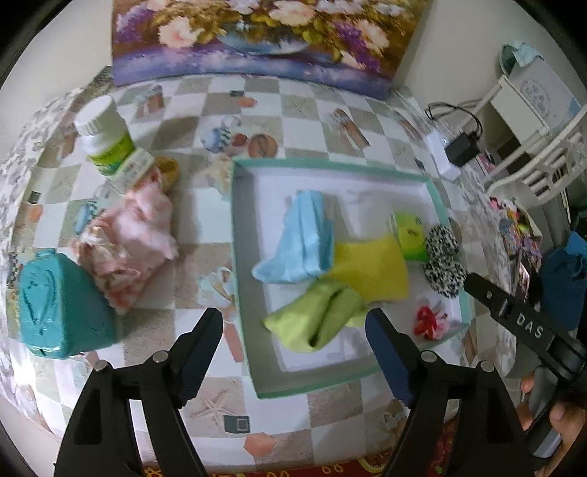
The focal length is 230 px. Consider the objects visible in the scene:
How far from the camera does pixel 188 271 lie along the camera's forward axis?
20.5 cm

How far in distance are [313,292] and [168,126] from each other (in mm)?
299

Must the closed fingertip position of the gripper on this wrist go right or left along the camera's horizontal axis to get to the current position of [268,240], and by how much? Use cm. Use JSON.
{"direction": "left", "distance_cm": 2.5}

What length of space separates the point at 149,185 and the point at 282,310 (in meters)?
0.179

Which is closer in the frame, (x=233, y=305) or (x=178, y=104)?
(x=233, y=305)

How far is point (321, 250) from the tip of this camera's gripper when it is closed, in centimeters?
5.8

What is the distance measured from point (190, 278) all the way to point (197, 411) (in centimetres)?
13.3

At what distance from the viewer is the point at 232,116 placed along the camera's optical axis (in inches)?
10.89

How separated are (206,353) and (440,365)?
9.6 centimetres

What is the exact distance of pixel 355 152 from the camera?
0.998 ft

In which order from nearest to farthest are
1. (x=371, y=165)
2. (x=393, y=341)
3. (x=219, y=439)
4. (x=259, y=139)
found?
(x=393, y=341)
(x=219, y=439)
(x=259, y=139)
(x=371, y=165)

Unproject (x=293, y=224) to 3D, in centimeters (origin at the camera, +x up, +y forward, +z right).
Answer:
(2.3, 18.9, 0.1)

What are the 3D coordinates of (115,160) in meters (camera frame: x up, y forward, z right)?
(0.105, 0.183, -0.204)

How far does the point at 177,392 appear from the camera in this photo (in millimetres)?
59

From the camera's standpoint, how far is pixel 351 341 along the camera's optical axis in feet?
0.711

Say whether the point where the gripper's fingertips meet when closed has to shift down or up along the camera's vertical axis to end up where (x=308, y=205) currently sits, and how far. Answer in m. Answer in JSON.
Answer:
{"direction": "up", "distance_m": 0.076}

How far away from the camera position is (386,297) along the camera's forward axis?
0.688 ft

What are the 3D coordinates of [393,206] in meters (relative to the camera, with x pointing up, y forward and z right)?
(0.064, 0.286, 0.140)

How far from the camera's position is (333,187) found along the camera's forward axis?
0.269m

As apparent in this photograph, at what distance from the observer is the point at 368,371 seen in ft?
0.628

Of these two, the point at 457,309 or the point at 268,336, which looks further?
the point at 457,309

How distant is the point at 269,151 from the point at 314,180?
7.1 centimetres

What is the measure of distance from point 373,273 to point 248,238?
13.0 centimetres

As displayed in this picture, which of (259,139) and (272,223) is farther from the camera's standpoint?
(259,139)

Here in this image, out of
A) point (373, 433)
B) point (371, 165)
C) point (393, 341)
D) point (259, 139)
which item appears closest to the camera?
point (393, 341)

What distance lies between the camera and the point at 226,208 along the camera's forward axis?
0.234m

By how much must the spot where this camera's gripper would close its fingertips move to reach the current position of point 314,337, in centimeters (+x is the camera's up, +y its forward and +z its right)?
(-2.4, 1.6, 1.6)
